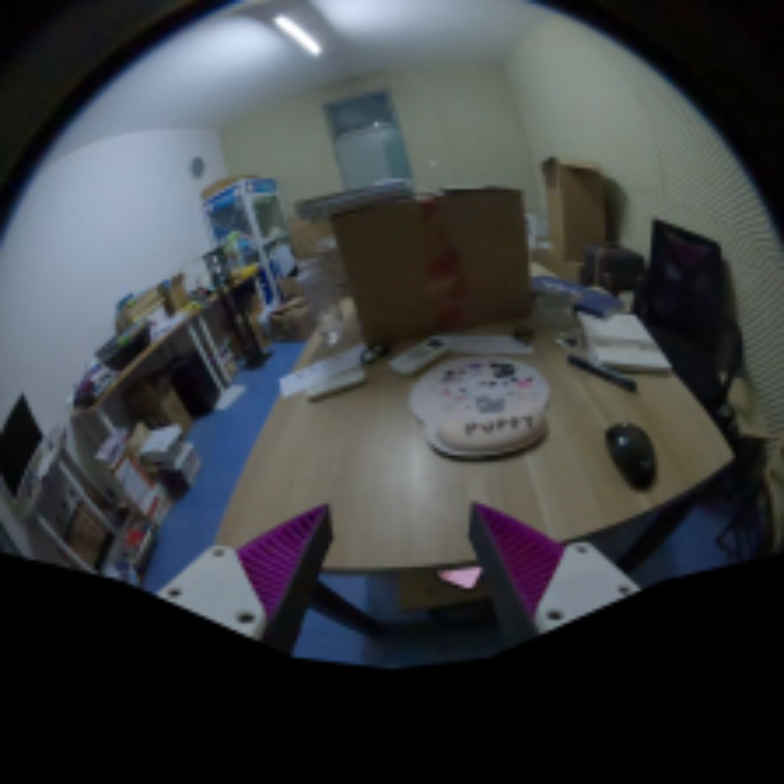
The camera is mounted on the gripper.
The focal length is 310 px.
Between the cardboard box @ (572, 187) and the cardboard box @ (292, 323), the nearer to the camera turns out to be the cardboard box @ (572, 187).
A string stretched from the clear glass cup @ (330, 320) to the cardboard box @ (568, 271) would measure 203.5 centimetres.
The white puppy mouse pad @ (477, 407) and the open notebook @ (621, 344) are 35.1 centimetres apart.
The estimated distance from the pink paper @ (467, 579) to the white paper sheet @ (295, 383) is 54.2 centimetres.
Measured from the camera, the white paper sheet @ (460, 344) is 63.8 centimetres away.
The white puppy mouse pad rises 2.4 centimetres from the work surface.
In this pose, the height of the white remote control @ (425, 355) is 1.7 centimetres.
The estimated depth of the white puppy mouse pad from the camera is 46.0 centimetres.
